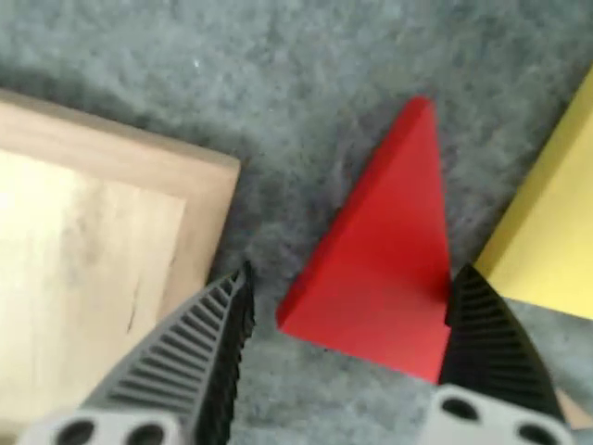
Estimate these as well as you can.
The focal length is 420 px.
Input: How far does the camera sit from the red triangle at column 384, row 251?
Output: About 107 mm.
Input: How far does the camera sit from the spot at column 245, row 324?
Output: About 110 mm.
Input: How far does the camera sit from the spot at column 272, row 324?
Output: About 127 mm.
